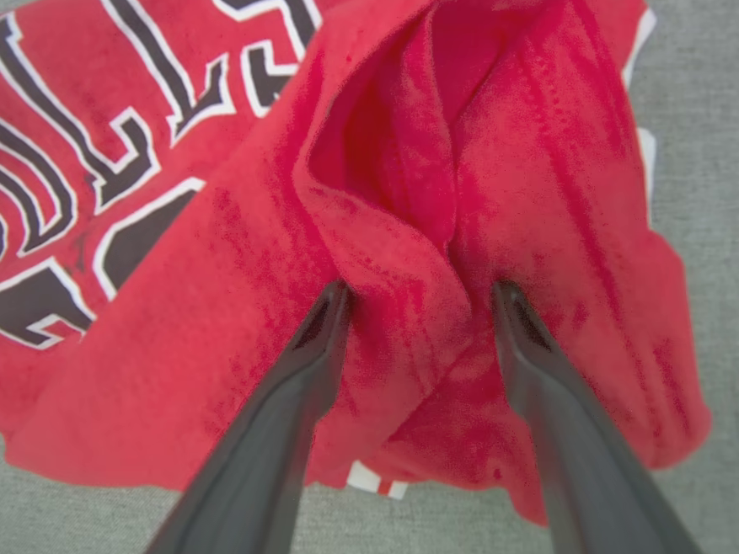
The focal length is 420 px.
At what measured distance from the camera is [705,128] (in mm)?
106

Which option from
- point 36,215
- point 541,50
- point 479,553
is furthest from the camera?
point 36,215

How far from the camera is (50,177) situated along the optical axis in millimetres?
140

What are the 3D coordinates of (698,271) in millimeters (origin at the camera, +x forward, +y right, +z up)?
(106, 93, 1)

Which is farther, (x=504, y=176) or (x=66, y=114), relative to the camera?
(x=66, y=114)

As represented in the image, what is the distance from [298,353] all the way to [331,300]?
0.061 ft

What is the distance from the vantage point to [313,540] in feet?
0.433

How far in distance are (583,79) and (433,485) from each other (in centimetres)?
12.3

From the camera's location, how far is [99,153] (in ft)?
0.444

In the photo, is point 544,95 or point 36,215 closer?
point 544,95

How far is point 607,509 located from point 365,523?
3.63 inches

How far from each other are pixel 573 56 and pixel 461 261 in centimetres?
6.0

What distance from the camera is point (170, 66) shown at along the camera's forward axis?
126 mm

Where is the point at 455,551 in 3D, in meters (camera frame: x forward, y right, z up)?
(0.123, 0.026, -0.084)

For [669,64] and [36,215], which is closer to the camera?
[669,64]

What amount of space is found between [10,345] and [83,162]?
2.62 inches

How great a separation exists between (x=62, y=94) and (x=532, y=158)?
0.458ft

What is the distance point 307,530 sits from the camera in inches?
5.19

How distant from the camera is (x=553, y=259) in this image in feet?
0.366

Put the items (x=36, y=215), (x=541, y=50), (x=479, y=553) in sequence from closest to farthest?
(x=541, y=50) < (x=479, y=553) < (x=36, y=215)

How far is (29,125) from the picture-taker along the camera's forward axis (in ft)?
0.434

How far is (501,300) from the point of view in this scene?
0.318ft

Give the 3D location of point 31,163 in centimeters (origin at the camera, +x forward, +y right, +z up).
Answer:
(13.9, -10.8, 3.6)
